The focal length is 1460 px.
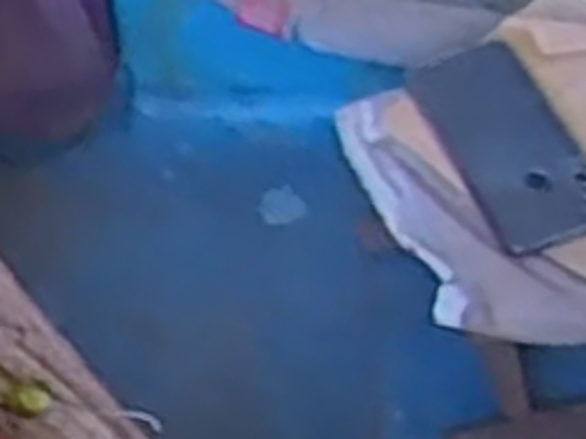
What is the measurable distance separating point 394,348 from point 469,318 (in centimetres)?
19.7

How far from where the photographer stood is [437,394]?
1028mm

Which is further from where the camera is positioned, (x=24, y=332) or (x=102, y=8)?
(x=102, y=8)

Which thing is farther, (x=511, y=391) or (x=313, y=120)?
(x=313, y=120)

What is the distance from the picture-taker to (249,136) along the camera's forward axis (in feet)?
3.950

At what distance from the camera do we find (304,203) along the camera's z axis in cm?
114.9

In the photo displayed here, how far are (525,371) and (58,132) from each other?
408mm

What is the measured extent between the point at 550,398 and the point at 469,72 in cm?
22.9

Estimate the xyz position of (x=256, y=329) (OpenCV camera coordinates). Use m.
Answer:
(-0.027, 0.081, 1.070)

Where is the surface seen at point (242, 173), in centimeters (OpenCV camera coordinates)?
(-4.1, -3.7, 118.1)

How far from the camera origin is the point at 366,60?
1117mm

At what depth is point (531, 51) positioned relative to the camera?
1.020m

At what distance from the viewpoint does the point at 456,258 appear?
0.907m

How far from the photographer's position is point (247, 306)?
108.7 centimetres

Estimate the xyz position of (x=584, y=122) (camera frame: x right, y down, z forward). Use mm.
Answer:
(191, -63, 979)

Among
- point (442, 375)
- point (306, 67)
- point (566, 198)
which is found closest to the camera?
point (566, 198)

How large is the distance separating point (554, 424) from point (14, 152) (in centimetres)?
46.0

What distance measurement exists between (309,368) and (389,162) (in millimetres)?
169

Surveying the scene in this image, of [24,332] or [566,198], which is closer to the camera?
[24,332]

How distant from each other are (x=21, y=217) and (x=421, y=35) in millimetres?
334

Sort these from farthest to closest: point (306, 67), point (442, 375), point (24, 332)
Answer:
point (306, 67) → point (442, 375) → point (24, 332)

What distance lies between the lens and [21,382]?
2.020 feet

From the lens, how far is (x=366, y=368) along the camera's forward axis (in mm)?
1050
